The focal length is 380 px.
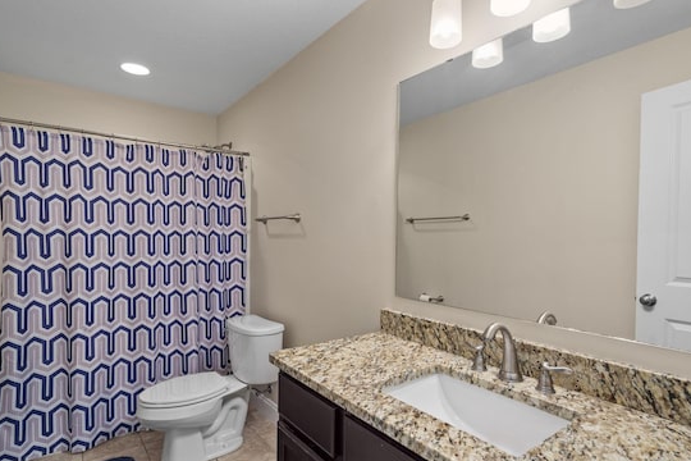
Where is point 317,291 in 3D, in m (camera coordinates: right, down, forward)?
(-0.15, 0.34, 2.10)

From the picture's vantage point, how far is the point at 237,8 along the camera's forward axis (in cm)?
185

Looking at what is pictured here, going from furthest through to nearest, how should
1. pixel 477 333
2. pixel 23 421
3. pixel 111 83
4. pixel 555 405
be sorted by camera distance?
1. pixel 111 83
2. pixel 23 421
3. pixel 477 333
4. pixel 555 405

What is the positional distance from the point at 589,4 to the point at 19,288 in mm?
2749

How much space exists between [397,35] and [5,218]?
7.08 ft

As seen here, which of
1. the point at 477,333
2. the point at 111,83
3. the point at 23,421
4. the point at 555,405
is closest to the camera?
the point at 555,405

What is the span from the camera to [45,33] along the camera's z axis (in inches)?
82.0

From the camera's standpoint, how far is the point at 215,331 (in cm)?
260

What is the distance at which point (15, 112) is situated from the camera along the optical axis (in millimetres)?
2622

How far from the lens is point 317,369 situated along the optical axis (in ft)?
3.78

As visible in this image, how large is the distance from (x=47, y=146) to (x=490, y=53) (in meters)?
2.26

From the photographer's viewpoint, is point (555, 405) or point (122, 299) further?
point (122, 299)

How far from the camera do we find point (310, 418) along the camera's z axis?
110 cm

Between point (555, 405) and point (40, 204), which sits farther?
point (40, 204)

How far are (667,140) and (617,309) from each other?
44 centimetres

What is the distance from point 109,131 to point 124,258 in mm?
1219

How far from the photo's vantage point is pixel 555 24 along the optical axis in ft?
3.73

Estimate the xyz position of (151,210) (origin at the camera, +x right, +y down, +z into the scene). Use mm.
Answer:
(-1215, -121, 2389)

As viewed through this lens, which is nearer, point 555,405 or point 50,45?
point 555,405

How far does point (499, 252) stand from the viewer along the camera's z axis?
1.27 meters

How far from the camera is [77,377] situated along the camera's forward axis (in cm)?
216

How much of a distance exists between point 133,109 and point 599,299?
333 centimetres

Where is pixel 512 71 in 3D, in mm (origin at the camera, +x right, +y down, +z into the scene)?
(552, -523, 1251)
